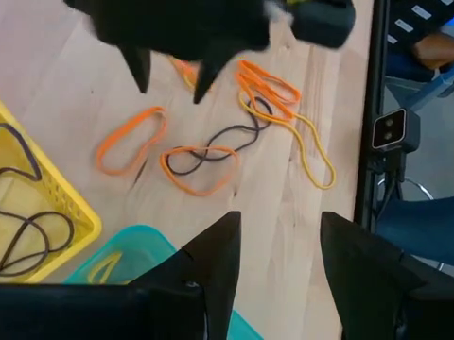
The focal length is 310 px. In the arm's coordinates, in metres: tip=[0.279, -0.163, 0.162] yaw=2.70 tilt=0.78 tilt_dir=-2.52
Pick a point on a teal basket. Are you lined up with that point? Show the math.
Teal basket: pixel (139, 242)
Where the gripper would land, going straight down: (169, 253)
Gap right in the picture ≈ -0.029 m
Gap up in the picture ≈ 0.005 m
Picture right, in the arm's axes = (cos(yaw), sin(yaw)) = (cos(2.70), sin(2.70)) = (-0.904, 0.427)
Picture up, in the arm's axes = (-sin(yaw), cos(yaw)) = (-0.427, -0.904)
Move = gap right × picture right + gap up × picture up = -0.029 × (-0.904, 0.427) + 0.005 × (-0.427, -0.904) = (0.024, -0.017) m
Target = tip + move = (0.279, -0.163) + (0.024, -0.017) = (0.303, -0.180) m
Length of the move = √(0.024² + (-0.017)²) = 0.029 m
Lined up (within 0.02 m)? 0.029 ≥ 0.02, so no
